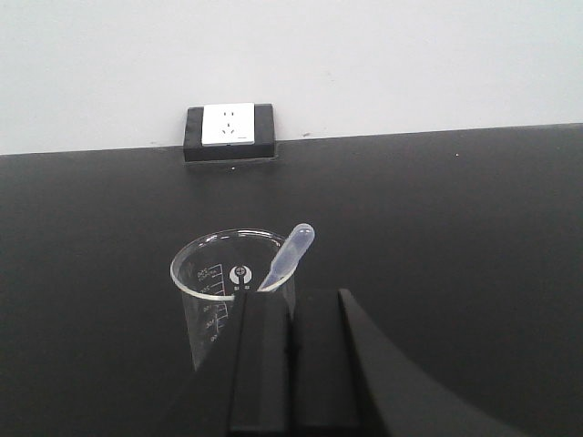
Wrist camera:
Give a pixel on a plastic dropper, and its distance along the optical axis in inches.
(287, 256), 10.0 inches
Any idea how far the surface at (569, 76) is from the surface at (516, 78)? Tell me briefly.
They're about 3.5 inches apart.
between the surface at (50, 199) and the surface at (373, 25) which is further from camera
Tell me briefly.
The surface at (373, 25), it's more distant.
